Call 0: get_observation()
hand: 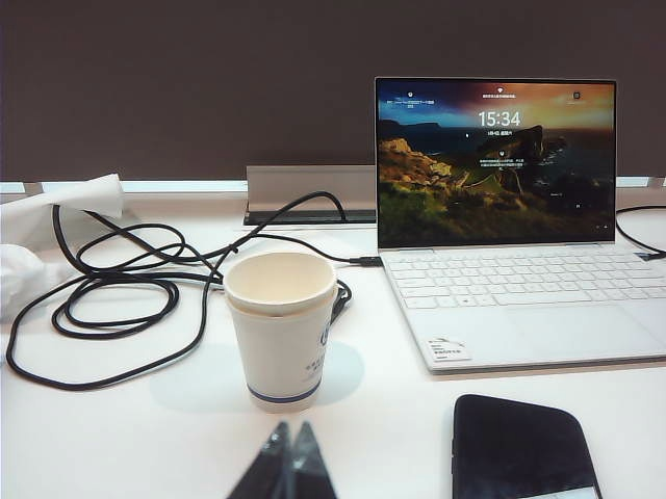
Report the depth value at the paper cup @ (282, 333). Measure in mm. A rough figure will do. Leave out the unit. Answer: 287
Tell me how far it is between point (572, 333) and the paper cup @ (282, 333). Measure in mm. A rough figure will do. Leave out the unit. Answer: 265
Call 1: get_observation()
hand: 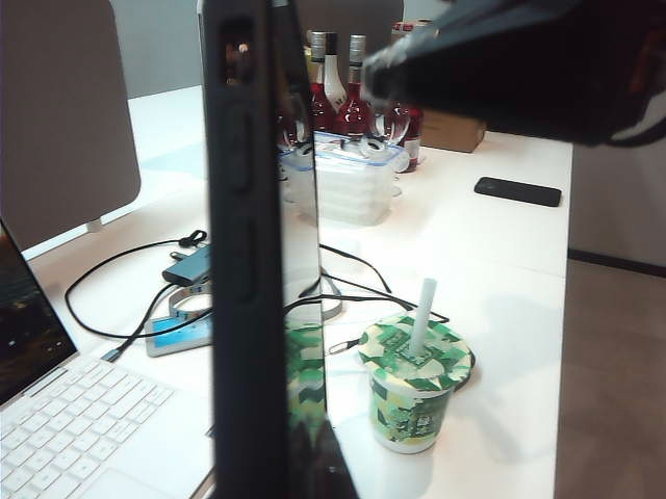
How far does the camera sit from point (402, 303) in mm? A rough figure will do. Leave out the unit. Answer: 606
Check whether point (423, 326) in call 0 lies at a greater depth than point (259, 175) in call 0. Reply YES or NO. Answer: NO
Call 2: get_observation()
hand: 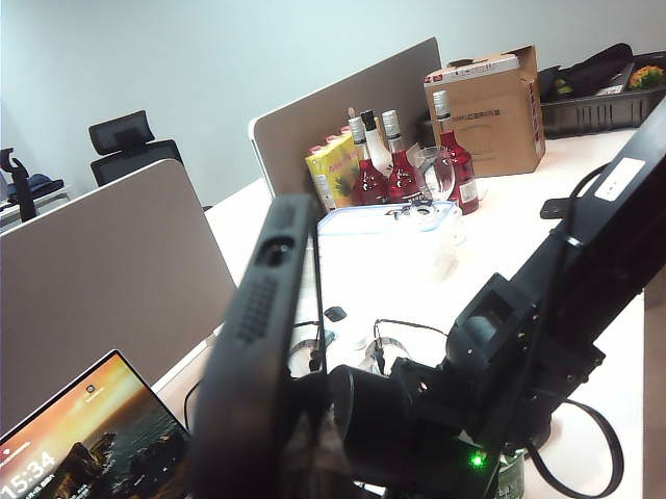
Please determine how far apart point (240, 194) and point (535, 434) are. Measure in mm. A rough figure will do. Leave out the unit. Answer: 1773
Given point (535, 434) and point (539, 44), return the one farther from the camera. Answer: point (539, 44)
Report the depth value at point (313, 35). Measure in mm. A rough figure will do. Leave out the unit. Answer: 2400
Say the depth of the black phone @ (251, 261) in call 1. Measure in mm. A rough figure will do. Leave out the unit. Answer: 59
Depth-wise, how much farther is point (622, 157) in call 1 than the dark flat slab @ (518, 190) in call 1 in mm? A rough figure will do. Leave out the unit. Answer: 1075
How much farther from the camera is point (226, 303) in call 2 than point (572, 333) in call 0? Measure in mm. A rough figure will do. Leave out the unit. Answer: 518
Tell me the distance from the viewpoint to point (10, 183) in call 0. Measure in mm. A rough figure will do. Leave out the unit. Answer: 699
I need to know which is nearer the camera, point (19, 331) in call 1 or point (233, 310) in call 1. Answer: point (233, 310) in call 1
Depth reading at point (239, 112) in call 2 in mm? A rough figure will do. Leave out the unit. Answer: 2902
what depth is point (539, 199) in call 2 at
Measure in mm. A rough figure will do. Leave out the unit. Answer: 1080
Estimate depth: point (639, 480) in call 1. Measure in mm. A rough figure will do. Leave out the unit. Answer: 1249
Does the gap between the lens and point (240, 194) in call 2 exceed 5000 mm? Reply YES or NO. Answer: NO
